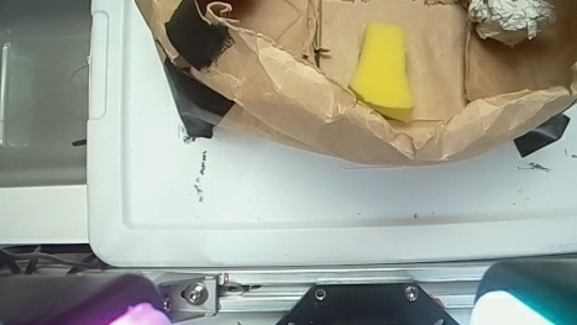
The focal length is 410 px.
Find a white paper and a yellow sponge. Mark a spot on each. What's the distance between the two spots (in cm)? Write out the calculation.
White paper: at (502, 1), depth ~ 24.6 cm
Yellow sponge: at (381, 74), depth ~ 25.9 cm
Gap in the image plane ~ 8.6 cm
Depth gap = 25.9 - 24.6 = 1.3 cm
Distance = sqrt(gap in the image plane**2 + depth gap**2) = sqrt(8.6**2 + 1.3**2) = 8.7 cm
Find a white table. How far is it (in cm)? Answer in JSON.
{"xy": [366, 211], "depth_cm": 28.5}
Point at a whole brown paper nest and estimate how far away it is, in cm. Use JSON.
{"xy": [305, 100], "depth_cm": 17.2}
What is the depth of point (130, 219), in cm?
29.4
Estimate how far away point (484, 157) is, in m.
0.285
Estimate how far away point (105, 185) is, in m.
0.298
